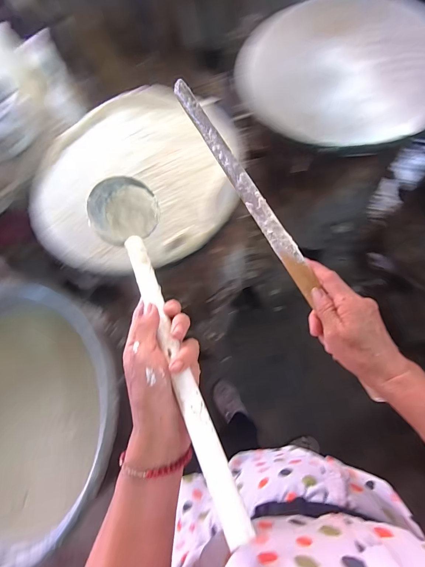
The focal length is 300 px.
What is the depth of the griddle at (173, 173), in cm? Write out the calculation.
Edge pixels: (30, 195), (238, 196)
Actual span ≈ 37.7 cm
Apparent span = √((238 - 30)² + (196 - 195)²) = 208 px
Depth = focal length × actual span / apparent span = 300 × 37.7 / 208 = 54.4 cm
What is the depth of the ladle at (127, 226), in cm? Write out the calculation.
Edge pixels: (120, 175), (231, 551)
Actual span ≈ 39.8 cm
Apparent span = √((231 - 120)² + (551 - 175)²) = 392 px
Depth = focal length × actual span / apparent span = 300 × 39.8 / 392 = 30.5 cm
